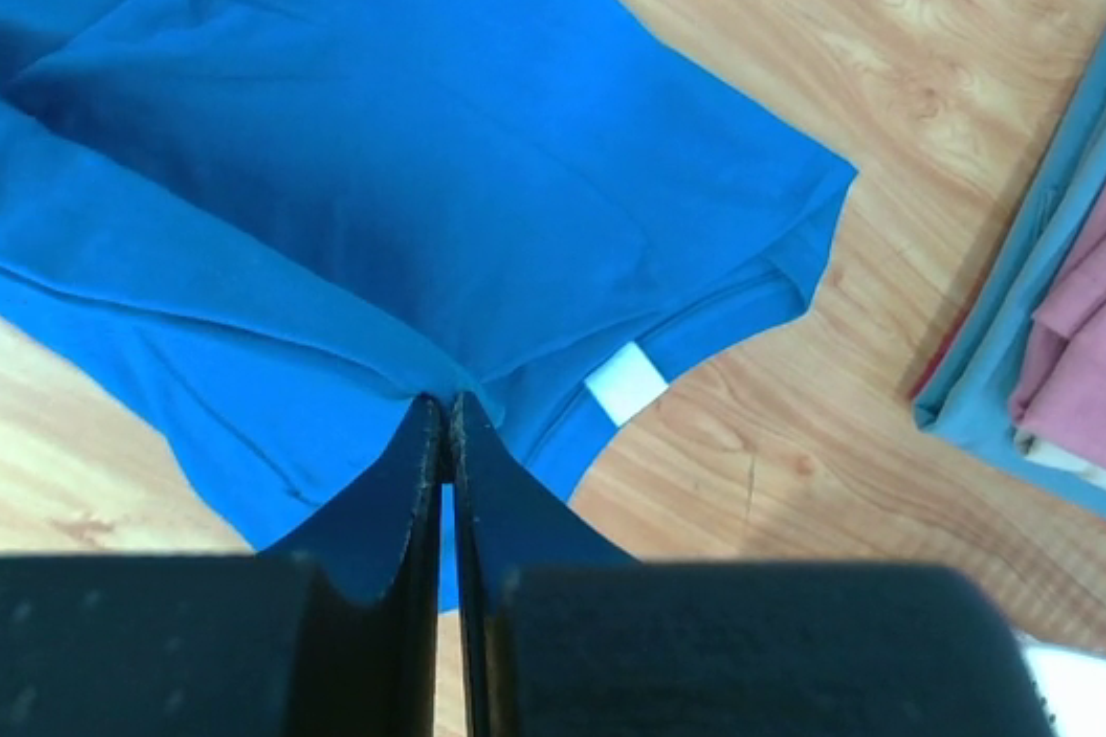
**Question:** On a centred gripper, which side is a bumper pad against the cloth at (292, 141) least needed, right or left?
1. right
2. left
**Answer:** 1. right

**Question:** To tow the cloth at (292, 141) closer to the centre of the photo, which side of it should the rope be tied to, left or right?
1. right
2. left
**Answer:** 1. right

